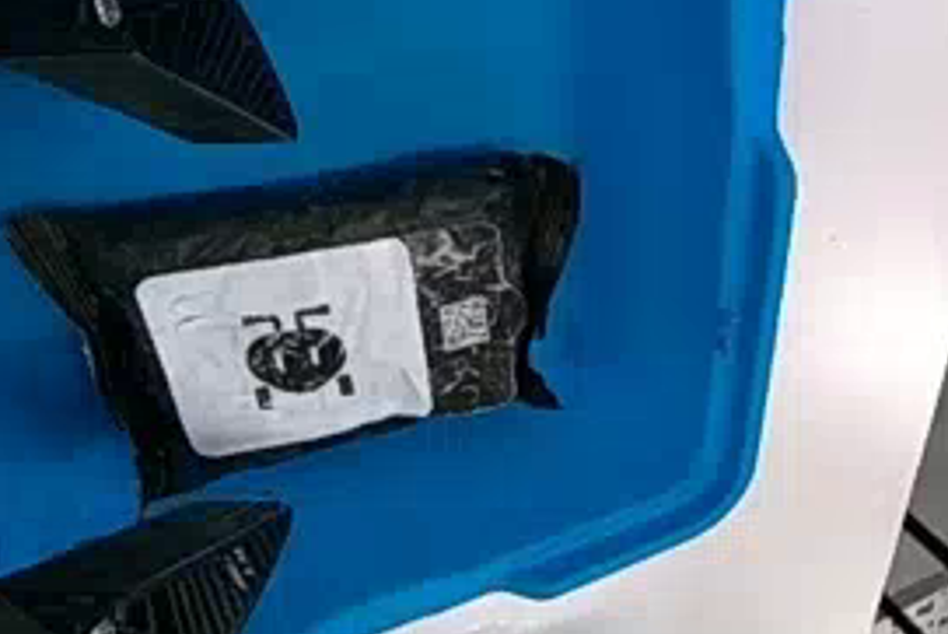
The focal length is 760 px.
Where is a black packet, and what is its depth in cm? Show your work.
Location: (302, 317)
Edge pixels: (87, 355), (549, 297)
Span in the image = √((549 − 87)² + (355 − 297)²) = 466 px
Real span ≈ 12.3 cm
Distance from the camera = focal length × real span / span in the image = 760 × 12.3 / 466 = 20.1 cm
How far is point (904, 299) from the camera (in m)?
0.354
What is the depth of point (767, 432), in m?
0.362
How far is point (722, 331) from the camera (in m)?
0.210
